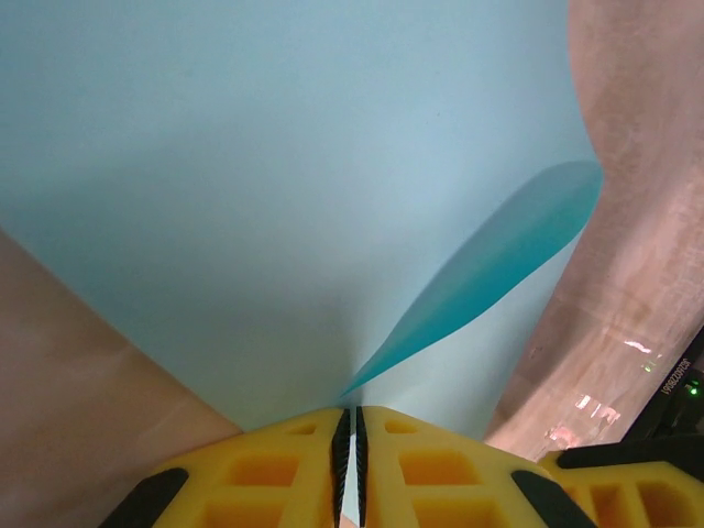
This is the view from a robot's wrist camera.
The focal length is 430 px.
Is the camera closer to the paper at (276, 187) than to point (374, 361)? yes
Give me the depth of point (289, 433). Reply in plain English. I'd estimate 0.076 m.
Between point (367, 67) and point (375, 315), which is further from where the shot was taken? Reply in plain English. I'd go with point (375, 315).
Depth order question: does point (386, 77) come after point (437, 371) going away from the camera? no
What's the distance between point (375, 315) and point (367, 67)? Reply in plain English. 0.046 m
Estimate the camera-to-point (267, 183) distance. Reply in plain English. Looks like 0.062 m.
